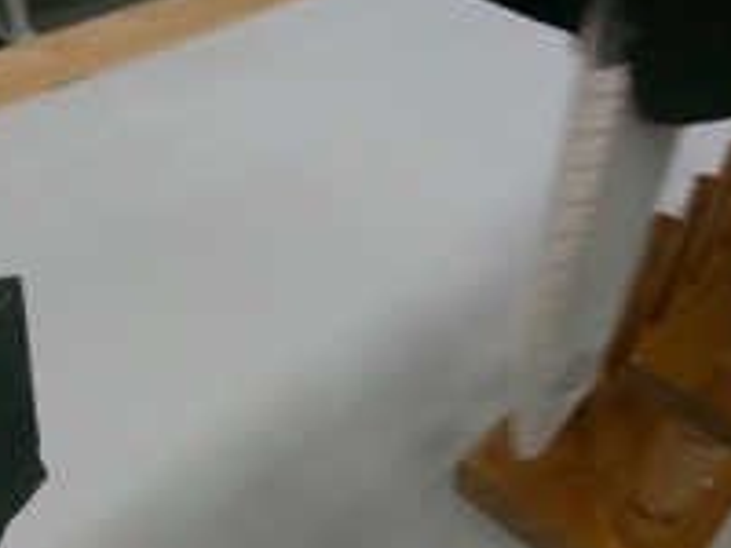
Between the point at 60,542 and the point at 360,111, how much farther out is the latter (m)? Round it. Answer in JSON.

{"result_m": 0.20}

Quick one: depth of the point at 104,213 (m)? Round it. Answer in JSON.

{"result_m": 0.34}

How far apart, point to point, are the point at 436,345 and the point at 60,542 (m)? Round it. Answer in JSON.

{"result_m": 0.15}

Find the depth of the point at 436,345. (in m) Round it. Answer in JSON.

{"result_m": 0.30}

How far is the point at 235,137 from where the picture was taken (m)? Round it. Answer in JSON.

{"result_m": 0.39}

